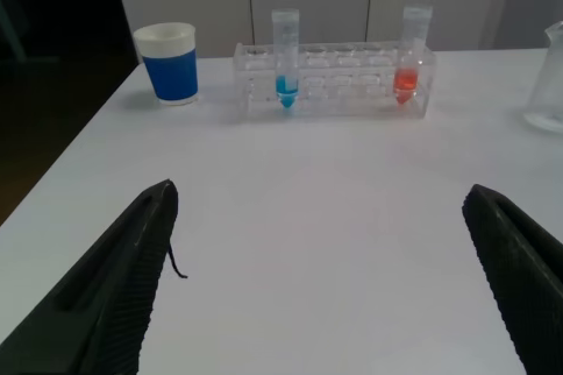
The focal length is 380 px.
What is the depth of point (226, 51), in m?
1.308
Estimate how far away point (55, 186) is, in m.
0.386
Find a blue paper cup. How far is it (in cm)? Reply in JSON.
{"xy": [164, 40], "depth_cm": 45.5}
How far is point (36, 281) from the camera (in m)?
0.292
